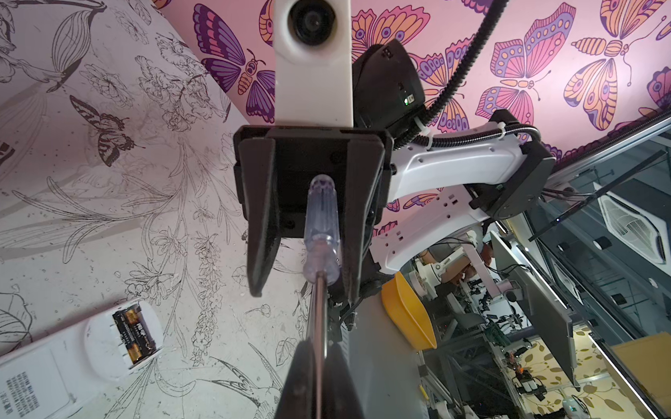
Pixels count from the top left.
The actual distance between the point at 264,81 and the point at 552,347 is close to 964 mm.
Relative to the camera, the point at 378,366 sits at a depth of 639 mm.
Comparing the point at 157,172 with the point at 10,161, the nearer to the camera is the point at 10,161.
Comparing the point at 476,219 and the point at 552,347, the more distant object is the point at 552,347.
